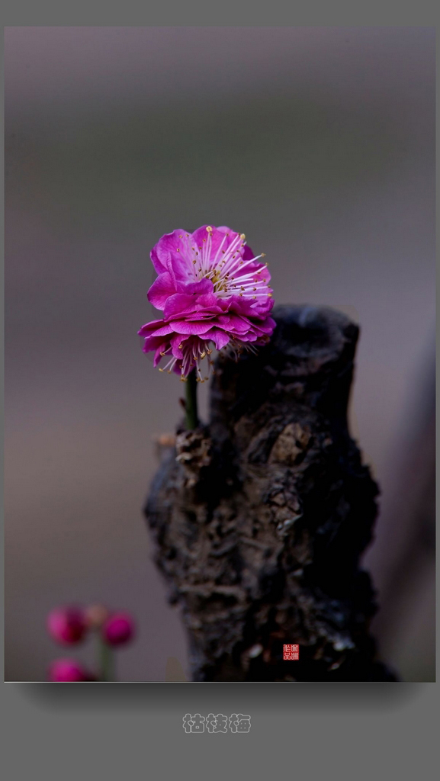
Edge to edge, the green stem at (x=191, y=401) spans 2 mm.
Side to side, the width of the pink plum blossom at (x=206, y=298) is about 28 mm.
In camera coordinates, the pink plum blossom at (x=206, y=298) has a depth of 152 mm.
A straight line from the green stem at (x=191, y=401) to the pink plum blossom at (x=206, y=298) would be 22 mm long.
